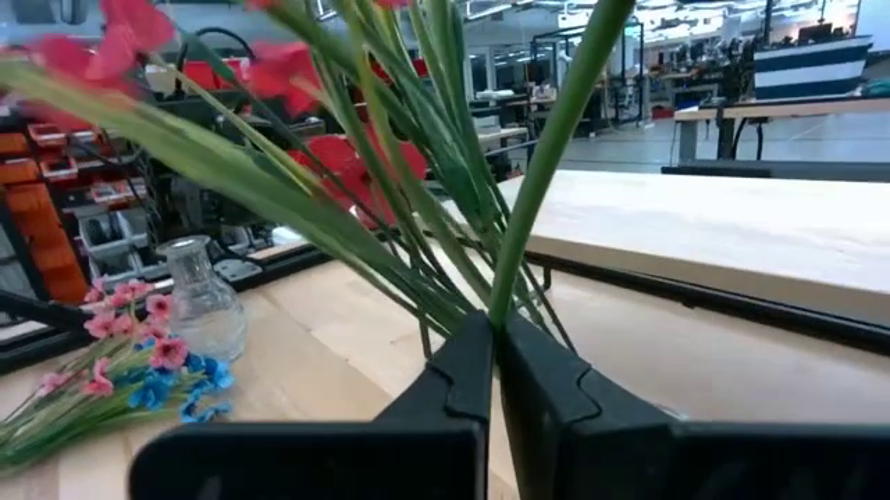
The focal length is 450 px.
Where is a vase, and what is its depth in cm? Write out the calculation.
Location: (209, 321)
Edge pixels: (193, 237), (214, 357)
Span in pixels = √((214 - 193)² + (357 - 237)²) = 122 px
Physical span ≈ 12.7 cm
Depth = focal length × physical span / span in pixels = 450 × 12.7 / 122 = 46.8 cm
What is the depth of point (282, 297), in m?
0.636
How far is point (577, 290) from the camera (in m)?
0.544
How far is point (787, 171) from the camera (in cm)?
205.4
